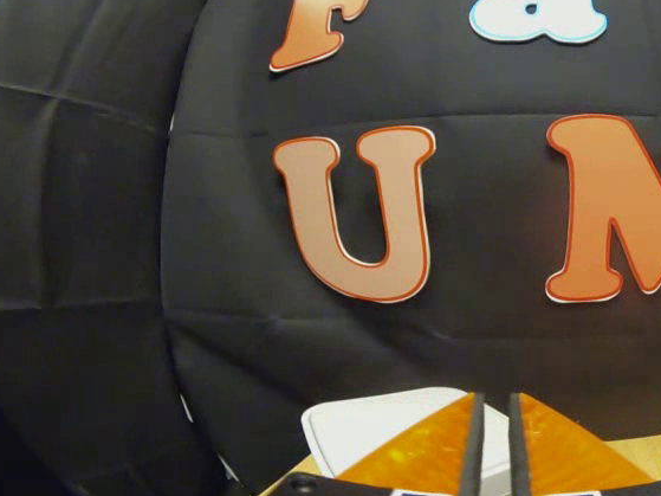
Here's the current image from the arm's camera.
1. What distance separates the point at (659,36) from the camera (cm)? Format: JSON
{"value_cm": 34.8}
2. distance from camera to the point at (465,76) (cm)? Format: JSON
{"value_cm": 53.0}
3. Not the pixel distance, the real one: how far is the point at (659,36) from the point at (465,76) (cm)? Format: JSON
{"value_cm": 35.9}
